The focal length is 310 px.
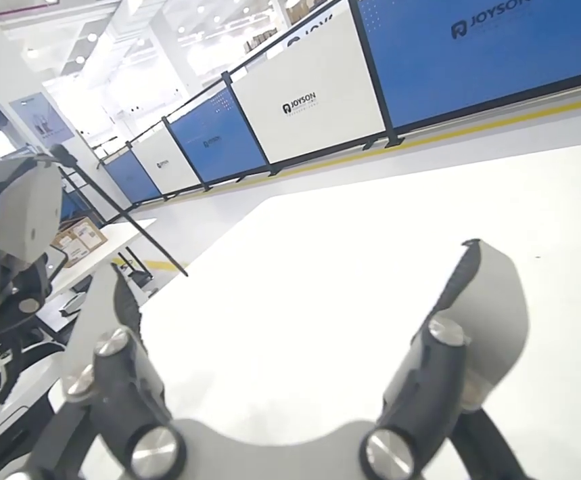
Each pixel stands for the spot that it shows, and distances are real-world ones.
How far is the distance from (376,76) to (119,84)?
186.27 inches

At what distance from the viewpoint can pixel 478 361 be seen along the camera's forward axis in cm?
7.2

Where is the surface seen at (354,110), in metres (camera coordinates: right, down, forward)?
(0.499, -0.998, 2.303)

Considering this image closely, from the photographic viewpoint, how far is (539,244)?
0.936 feet

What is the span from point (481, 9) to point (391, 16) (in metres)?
0.495

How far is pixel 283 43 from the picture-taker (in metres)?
2.369

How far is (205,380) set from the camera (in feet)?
1.136

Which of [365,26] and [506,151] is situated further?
[365,26]

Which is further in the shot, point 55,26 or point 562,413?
point 55,26

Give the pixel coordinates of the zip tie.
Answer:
(143, 235)

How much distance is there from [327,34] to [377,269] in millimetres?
2282

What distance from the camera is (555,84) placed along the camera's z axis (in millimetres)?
1515

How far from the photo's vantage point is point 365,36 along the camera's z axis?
197.7 cm

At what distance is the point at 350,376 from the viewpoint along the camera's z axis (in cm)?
26.9

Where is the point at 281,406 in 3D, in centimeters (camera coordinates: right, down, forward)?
(-0.8, 15.3, 27.7)

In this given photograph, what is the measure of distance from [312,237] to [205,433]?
0.437 m

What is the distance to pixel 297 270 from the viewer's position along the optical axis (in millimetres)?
440

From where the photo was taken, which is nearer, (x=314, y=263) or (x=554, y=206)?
(x=554, y=206)
